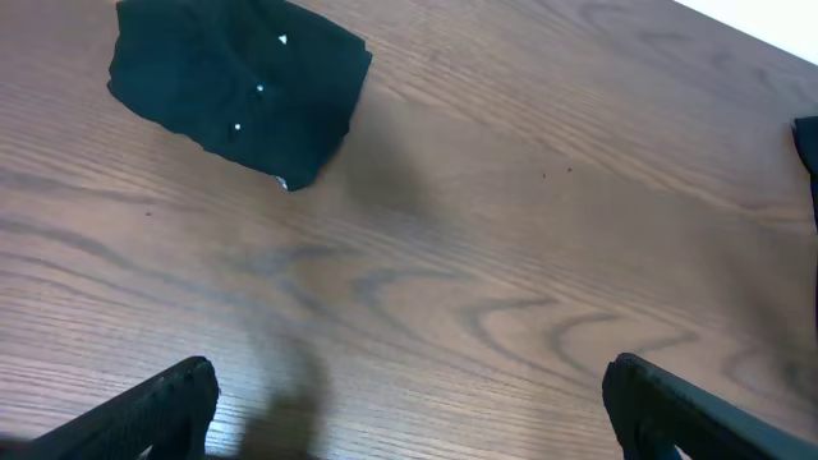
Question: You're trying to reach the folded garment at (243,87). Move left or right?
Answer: Easy: left.

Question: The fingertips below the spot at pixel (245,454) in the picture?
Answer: No.

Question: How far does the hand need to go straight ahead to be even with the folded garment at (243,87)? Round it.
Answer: Roughly 0.29 m.

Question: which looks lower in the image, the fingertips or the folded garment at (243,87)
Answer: The fingertips are lower in the image.

